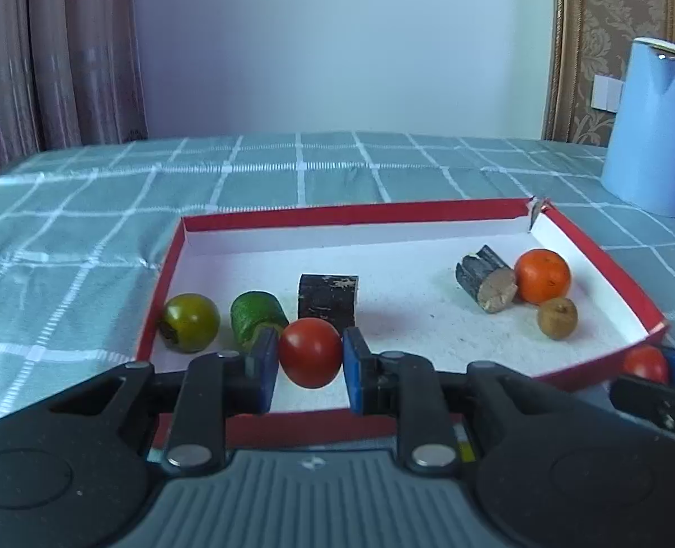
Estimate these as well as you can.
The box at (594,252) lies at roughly 29.2 centimetres from the camera.
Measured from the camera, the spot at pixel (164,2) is 99.0 centimetres away.
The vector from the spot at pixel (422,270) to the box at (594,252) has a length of 14.5 centimetres.
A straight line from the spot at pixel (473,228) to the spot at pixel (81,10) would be 117.5 centimetres long.
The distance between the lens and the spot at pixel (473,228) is 35.7 centimetres.
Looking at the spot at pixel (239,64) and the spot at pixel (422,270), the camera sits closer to the spot at pixel (422,270).
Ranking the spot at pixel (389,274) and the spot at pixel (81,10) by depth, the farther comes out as the spot at pixel (81,10).
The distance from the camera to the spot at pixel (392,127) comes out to 112.4 centimetres.
